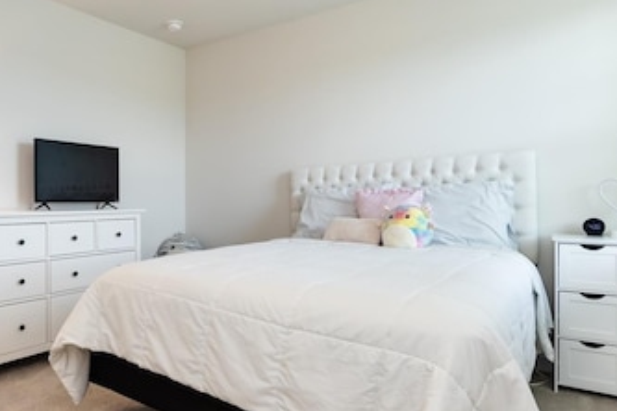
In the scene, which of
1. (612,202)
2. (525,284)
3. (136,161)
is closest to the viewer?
(525,284)

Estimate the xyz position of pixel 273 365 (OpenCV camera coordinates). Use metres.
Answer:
(-0.13, 0.51, 1.52)

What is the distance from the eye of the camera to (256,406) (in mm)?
1543

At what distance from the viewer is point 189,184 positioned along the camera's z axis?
4509 mm

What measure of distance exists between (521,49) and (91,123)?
2.99 meters

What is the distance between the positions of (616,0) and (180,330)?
299 centimetres

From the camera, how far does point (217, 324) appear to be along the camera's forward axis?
1.64 meters

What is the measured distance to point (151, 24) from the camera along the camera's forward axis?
12.3 ft

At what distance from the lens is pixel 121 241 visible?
10.4ft

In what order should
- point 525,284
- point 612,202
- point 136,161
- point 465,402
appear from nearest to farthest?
point 465,402 → point 525,284 → point 612,202 → point 136,161

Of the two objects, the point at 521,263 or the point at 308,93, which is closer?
the point at 521,263

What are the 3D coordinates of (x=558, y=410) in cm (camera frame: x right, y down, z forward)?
(113, 97, 260)

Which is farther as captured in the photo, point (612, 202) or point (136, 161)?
point (136, 161)

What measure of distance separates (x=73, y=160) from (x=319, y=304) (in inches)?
98.3

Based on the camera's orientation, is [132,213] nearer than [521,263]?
No

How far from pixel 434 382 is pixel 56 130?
10.0 ft

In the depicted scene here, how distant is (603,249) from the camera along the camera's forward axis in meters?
2.77

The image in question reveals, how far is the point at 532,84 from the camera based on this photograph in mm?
3268

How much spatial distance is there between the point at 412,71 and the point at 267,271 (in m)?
2.23

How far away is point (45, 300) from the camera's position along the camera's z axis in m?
2.60

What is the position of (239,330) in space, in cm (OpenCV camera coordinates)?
(-25, 42, 160)

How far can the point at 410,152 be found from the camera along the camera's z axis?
3604 millimetres

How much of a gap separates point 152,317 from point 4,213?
130cm
